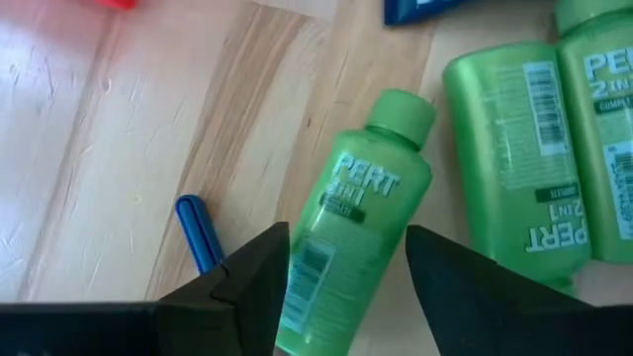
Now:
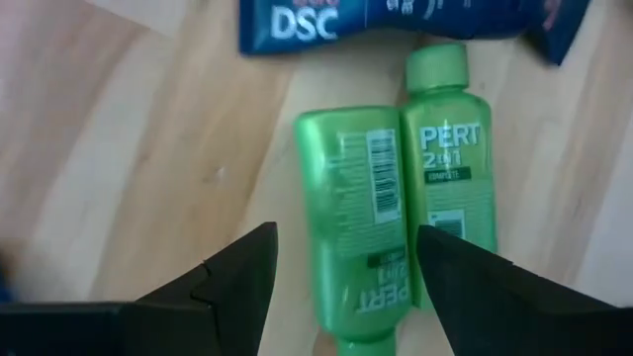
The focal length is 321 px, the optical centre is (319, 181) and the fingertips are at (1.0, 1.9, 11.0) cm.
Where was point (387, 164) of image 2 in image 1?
[548, 96]
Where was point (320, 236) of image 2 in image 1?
[482, 170]
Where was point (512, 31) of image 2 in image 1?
out of view
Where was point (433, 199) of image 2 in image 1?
[608, 129]
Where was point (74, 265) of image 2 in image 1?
[257, 213]
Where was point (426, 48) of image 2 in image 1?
out of view
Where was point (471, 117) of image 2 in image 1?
out of view
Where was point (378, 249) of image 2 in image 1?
[547, 183]
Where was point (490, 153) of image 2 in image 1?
out of view
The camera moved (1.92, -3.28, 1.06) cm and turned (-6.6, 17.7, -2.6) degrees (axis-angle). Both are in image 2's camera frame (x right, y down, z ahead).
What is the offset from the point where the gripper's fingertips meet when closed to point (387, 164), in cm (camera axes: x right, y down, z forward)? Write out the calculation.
Match in image 1: (548, 96)
Lens distortion: small
Without the rotation = (548, 96) rotated by (6.6, -17.7, 2.6) degrees = (431, 78)
Shift in y = 78 - 164 = -86 px
Pixels from centre = 78 - 181 = -103 px
Depth = (focal length * move down - pixels from centre * move ahead) / shift = (321 * (-3.28) - (-103) * 1.06) / (-86) = (-1052.88 - (-109.18)) / (-86) = -943.7 / (-86) = 11.0 cm
Right of the camera = (x - centre x) * depth / focal length = (387 - 319) * 11.0 / 321 = 2.3 cm
Down from the camera = (y - centre y) * depth / focal length = (164 - 181) * 11.0 / 321 = -0.6 cm
Offset = (right, down, depth) - fingertips = (2.3, -0.6, 11.0) - (1.0, 1.9, 11.0) = (1.3, -2.5, 0.0) cm
Between the fingers? no
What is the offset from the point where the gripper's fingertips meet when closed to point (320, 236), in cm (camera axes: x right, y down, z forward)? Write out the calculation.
Match in image 1: (482, 170)
Lens distortion: small
Without the rotation = (482, 170) rotated by (6.6, -17.7, 2.6) degrees = (373, 140)
Shift in y = 140 - 236 = -96 px
Pixels from centre = 140 - 181 = -41 px
Depth = (focal length * move down - pixels from centre * move ahead) / shift = (321 * (-3.28) - (-41) * 1.06) / (-96) = (-1052.88 - (-43.46)) / (-96) = -1009.42 / (-96) = 10.5 cm
Right of the camera = (x - centre x) * depth / focal length = (320 - 319) * 10.5 / 321 = 0.0 cm
Down from the camera = (y - centre y) * depth / focal length = (236 - 181) * 10.5 / 321 = 1.8 cm
Offset = (right, down, depth) - fingertips = (0.0, 1.8, 10.5) - (1.0, 1.9, 11.0) = (-1.0, -0.1, -0.5) cm
Between the fingers? yes
